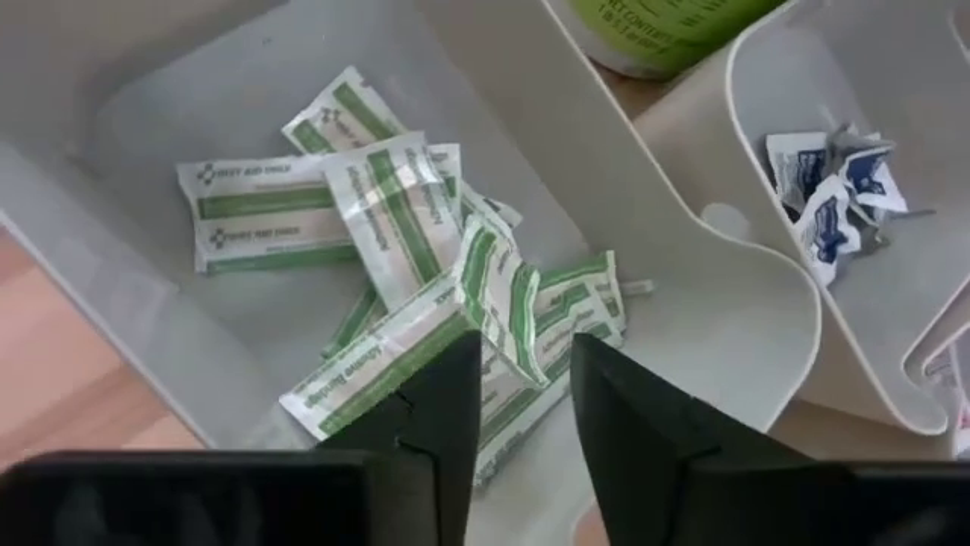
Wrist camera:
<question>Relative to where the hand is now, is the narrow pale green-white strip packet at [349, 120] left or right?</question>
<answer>Going by the photo, left.</answer>
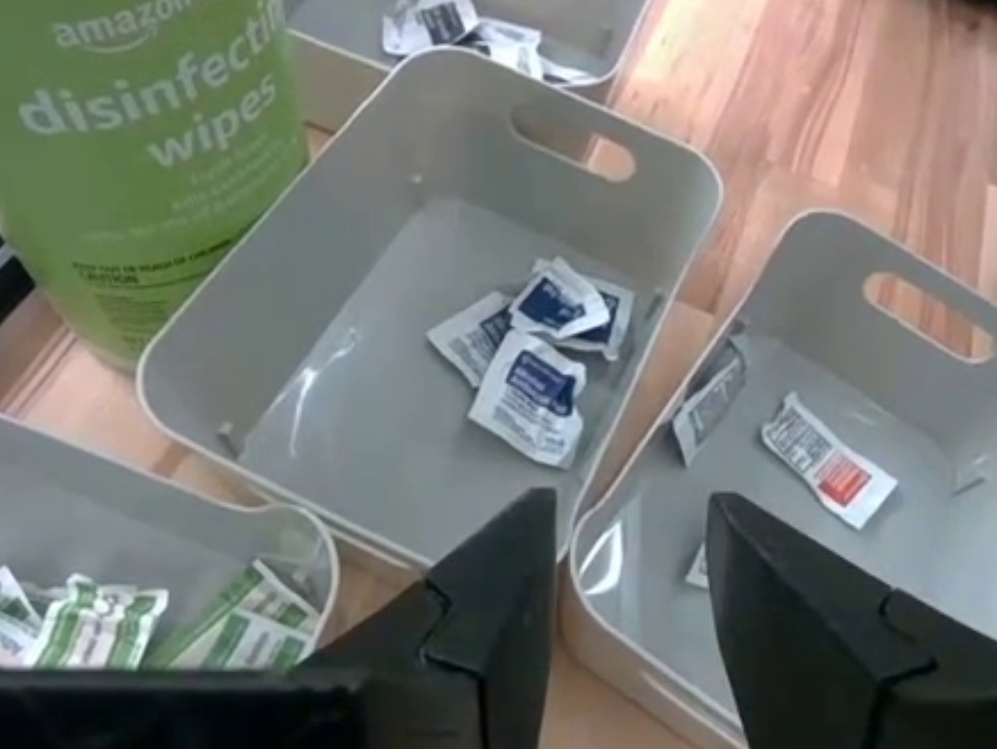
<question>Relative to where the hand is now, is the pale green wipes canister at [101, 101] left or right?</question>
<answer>Going by the photo, left.</answer>
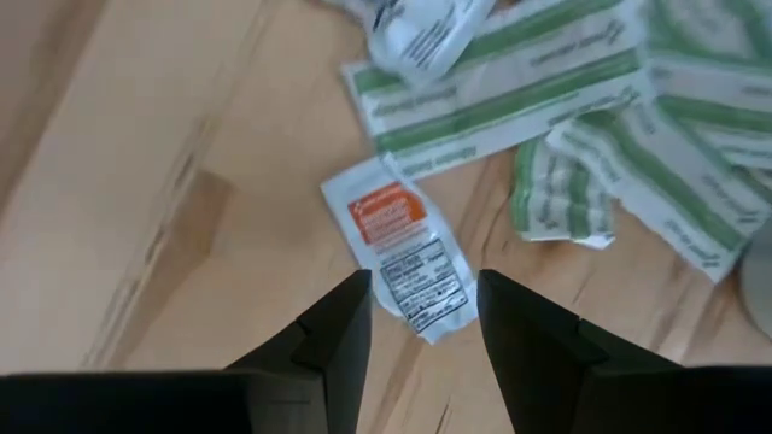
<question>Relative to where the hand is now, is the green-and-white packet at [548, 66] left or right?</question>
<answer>Going by the photo, right.</answer>
